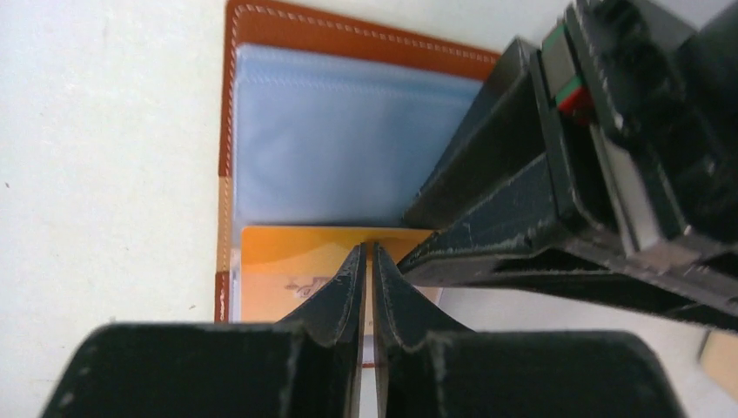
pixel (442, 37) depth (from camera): 0.13 m
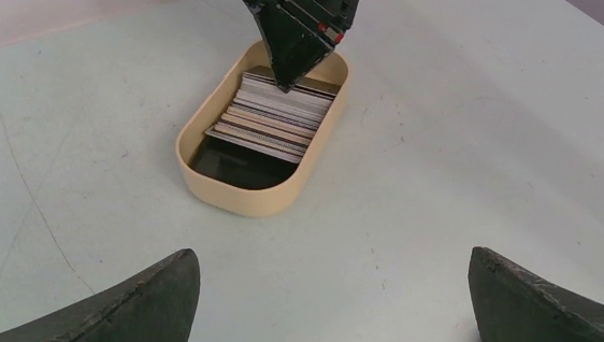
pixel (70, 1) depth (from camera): 0.51 m
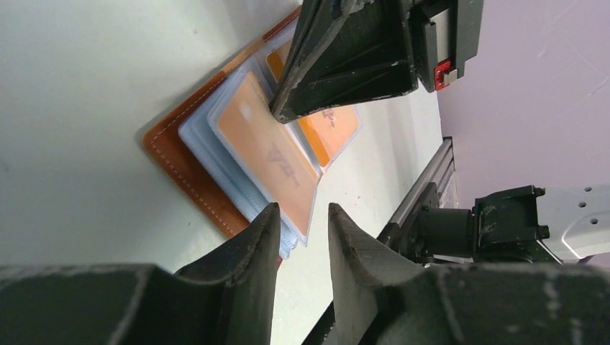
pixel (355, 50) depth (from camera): 0.15 m
